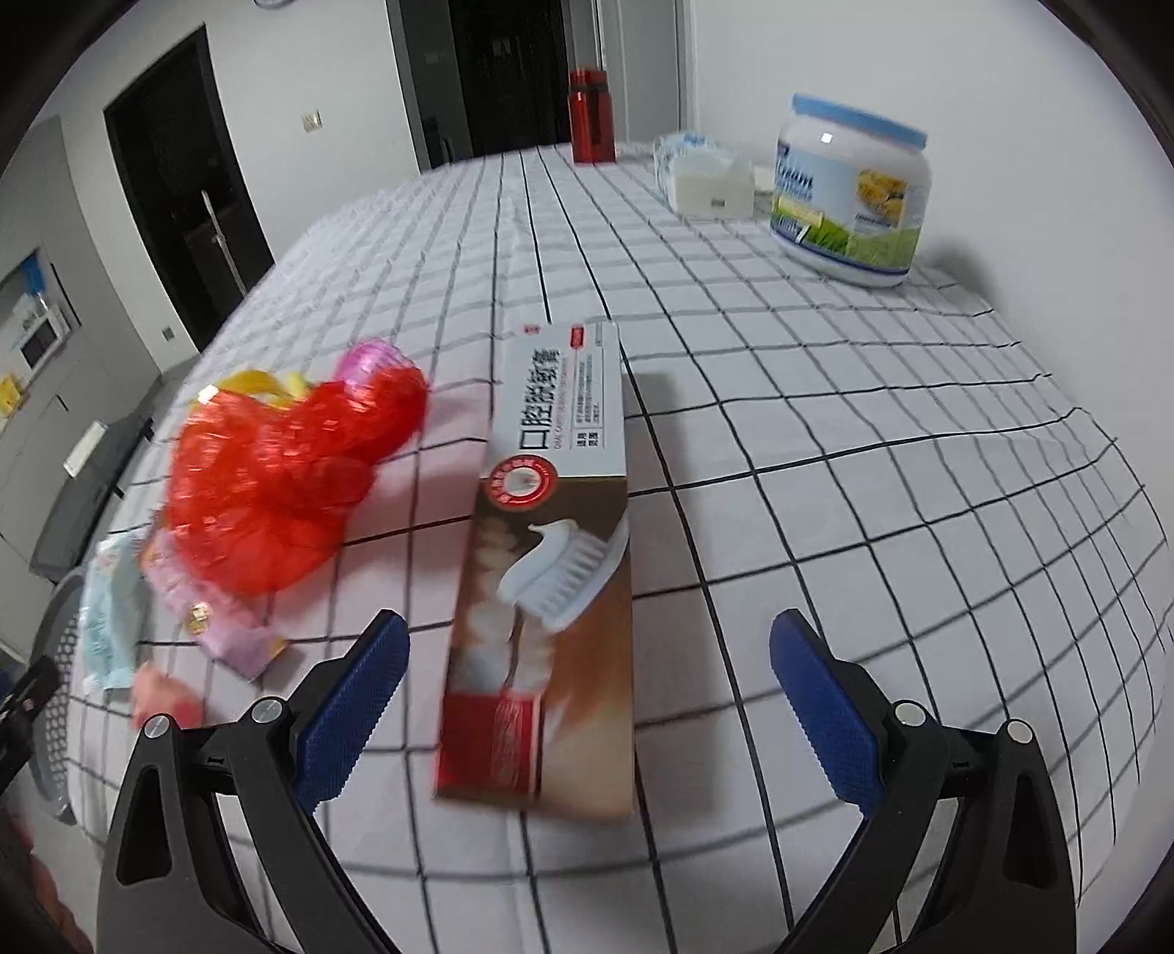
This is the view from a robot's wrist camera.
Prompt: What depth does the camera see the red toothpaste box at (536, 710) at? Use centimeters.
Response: 10.8 cm

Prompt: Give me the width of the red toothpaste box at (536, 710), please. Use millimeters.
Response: 51 mm

